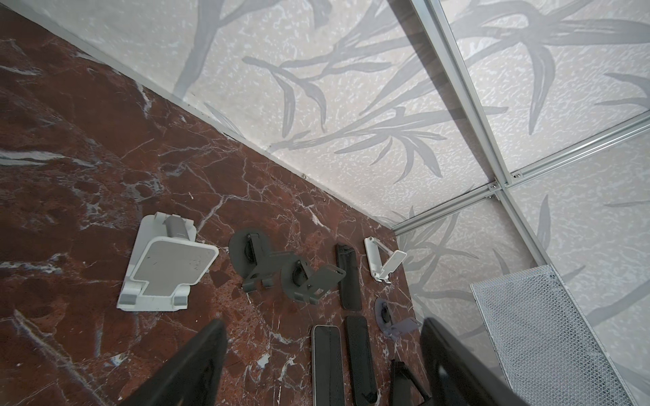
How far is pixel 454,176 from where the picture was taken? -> 0.707 m
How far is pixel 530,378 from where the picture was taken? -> 0.530 m
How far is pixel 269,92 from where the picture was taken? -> 0.449 m
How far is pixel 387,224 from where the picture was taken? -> 0.912 m
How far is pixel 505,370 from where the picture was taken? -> 0.529 m
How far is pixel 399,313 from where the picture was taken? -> 0.671 m
